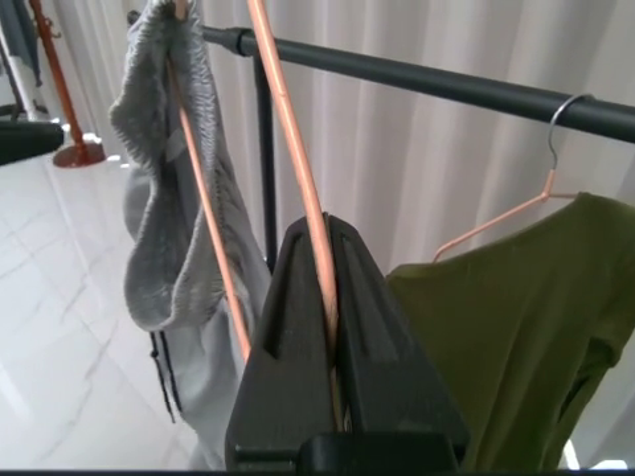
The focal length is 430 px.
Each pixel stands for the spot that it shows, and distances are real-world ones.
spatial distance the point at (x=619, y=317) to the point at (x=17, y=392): 1.7 meters
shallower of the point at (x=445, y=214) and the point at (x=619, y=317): the point at (x=619, y=317)
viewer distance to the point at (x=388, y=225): 1.5 meters
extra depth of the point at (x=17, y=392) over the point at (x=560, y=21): 0.5 meters
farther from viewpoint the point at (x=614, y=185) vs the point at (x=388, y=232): the point at (x=388, y=232)
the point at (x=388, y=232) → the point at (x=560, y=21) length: 0.8 meters
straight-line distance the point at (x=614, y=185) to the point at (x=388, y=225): 0.7 meters
